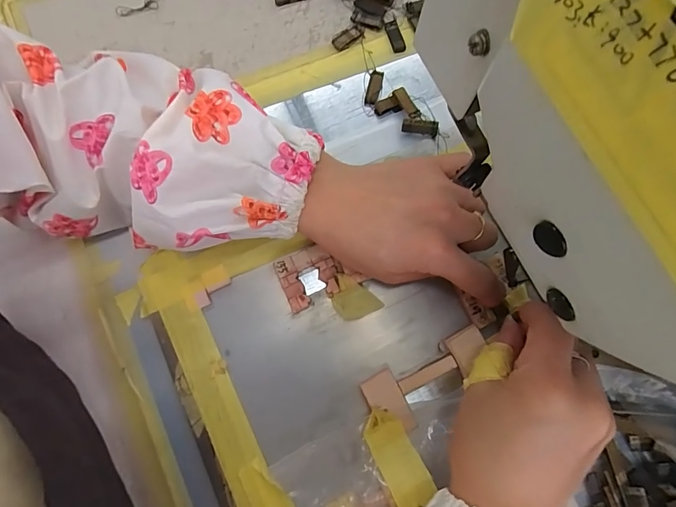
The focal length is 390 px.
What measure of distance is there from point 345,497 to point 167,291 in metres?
0.167

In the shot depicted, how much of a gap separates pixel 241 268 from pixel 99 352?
0.345 ft

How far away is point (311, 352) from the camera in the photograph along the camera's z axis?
0.815 feet

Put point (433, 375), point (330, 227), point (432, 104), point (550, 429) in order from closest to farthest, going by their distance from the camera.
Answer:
point (550, 429)
point (330, 227)
point (433, 375)
point (432, 104)

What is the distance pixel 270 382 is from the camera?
24.3 cm

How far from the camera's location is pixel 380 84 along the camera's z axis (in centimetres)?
29.5

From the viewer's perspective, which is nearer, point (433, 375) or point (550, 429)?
point (550, 429)

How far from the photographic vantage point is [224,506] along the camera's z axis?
0.226 metres

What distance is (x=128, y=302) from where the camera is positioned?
25.3 centimetres

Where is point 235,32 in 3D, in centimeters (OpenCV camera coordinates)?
(-8.0, -17.4, 30.7)

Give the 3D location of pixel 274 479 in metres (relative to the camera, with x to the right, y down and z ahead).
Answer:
(-0.037, 0.132, 0.227)

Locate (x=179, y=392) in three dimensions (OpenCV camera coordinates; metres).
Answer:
(-0.098, 0.085, 0.239)

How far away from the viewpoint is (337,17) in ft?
1.018

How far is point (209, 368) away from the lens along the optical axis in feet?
0.795

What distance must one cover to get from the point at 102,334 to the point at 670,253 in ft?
0.938

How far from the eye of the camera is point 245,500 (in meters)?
0.226

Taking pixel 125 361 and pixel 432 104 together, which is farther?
pixel 432 104

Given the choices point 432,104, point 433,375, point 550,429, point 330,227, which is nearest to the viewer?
point 550,429

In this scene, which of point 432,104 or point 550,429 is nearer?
point 550,429

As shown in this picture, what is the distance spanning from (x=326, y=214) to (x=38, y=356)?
0.552 feet

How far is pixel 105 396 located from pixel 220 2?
0.304m

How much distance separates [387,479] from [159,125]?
228 mm

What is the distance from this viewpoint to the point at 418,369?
0.810ft
